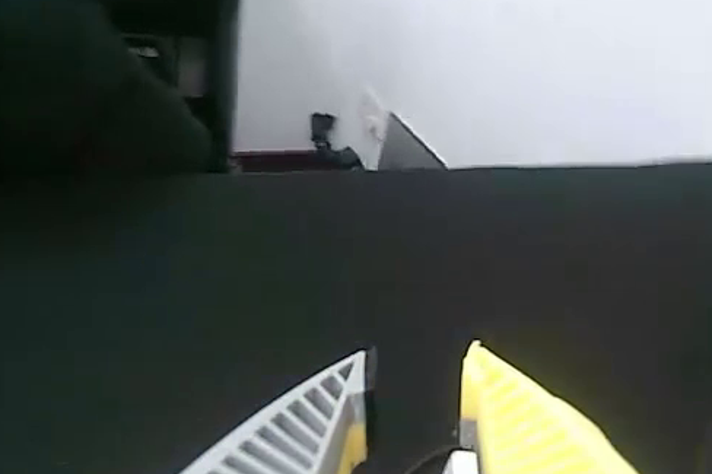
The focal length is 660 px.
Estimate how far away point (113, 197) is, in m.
0.455
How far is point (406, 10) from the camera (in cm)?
127.6
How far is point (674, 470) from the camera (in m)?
0.339
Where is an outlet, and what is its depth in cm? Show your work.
Position in the image: (374, 115)
Endpoints: (374, 91), (374, 139)
Size in the image = 139 - 91 = 48 px
Physical size: about 10.2 cm
Distance from the camera = focal length * physical size / size in the image = 660 * 10.2 / 48 = 140.2 cm
